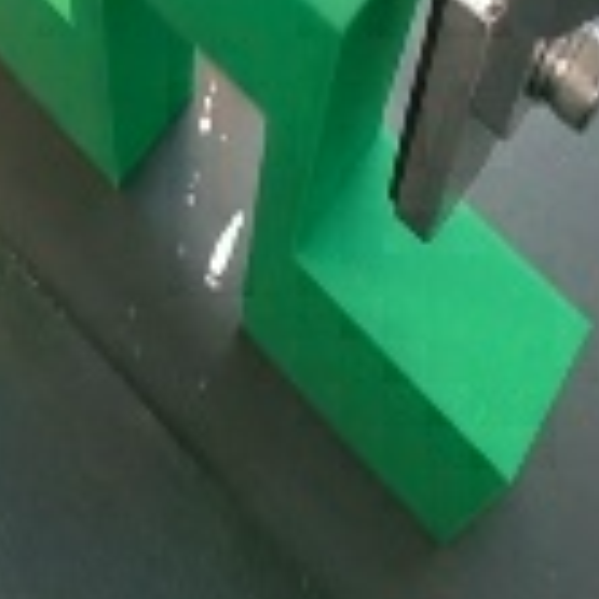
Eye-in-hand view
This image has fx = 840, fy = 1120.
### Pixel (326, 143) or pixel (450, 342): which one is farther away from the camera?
I think pixel (450, 342).

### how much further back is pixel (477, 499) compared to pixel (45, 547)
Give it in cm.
It's 2.4 cm farther away.

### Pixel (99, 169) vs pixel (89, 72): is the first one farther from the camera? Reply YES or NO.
YES

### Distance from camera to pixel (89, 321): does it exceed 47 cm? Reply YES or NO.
NO

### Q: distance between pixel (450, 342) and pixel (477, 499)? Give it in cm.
Close to 2.4 cm.

